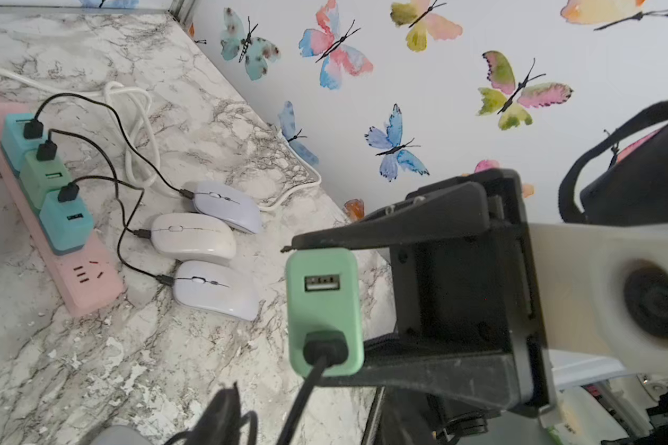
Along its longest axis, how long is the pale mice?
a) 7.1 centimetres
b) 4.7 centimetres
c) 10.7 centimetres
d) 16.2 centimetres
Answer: c
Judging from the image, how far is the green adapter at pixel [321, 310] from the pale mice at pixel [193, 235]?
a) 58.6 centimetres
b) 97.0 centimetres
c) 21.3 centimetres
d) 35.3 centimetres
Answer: d
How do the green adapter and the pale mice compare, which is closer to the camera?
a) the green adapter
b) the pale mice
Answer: a
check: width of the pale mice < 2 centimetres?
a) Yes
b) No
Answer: b
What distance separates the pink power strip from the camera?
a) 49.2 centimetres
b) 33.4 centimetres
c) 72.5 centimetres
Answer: b
